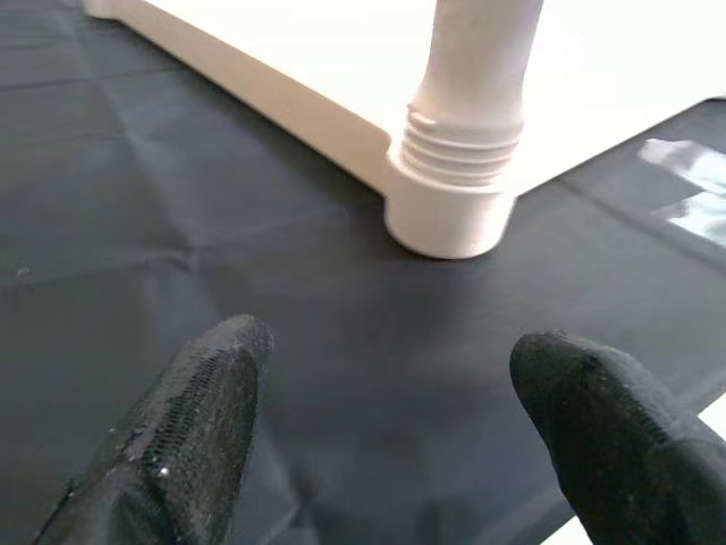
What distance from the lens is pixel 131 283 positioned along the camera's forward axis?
0.570 ft

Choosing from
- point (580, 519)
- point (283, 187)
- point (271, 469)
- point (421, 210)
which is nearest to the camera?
point (580, 519)

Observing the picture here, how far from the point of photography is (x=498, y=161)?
0.550ft

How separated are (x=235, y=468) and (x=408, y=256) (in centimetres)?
13.3

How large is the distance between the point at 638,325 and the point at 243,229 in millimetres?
165

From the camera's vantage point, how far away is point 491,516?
0.119 metres

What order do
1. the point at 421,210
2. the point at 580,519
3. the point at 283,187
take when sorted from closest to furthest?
1. the point at 580,519
2. the point at 421,210
3. the point at 283,187

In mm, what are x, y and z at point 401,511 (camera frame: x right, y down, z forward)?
(8, 61, 118)

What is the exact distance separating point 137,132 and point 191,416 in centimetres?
25.4

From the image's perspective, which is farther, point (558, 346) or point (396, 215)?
point (396, 215)

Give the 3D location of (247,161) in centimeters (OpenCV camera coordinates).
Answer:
(-6.6, -6.0, 24.8)

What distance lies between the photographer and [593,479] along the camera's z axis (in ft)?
0.246

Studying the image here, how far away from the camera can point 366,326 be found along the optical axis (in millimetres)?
164

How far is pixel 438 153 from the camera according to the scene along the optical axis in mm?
168

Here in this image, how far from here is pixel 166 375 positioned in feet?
0.238

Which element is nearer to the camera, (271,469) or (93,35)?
(271,469)

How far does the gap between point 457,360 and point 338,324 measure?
4.3 cm

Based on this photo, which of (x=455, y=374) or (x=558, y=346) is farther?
(x=455, y=374)

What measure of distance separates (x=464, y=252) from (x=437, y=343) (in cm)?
5.0

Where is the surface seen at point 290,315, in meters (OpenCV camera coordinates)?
(-0.028, 0.015, 0.166)

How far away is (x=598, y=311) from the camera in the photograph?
18.1cm

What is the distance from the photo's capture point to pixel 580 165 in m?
0.271
